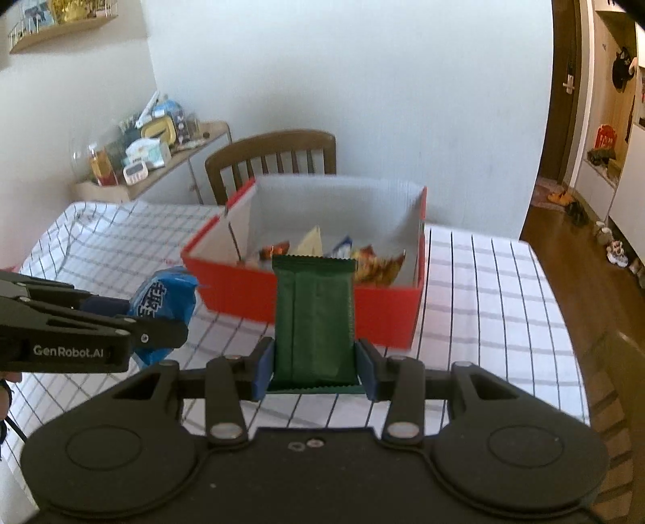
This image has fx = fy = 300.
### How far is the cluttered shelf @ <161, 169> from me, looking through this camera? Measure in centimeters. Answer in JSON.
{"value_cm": 85.4}

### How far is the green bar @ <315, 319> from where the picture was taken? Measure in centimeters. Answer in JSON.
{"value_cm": 15.3}

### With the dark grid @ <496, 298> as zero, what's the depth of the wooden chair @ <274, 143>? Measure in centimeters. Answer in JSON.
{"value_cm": 58.1}

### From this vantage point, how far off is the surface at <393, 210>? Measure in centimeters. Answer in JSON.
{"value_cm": 44.3}

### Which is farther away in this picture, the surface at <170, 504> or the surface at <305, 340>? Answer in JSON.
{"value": "surface at <305, 340>"}

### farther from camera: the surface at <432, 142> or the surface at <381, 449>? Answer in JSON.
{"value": "surface at <432, 142>"}

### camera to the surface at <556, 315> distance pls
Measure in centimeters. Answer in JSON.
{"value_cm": 33.1}

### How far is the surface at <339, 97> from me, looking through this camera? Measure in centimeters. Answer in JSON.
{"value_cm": 96.2}

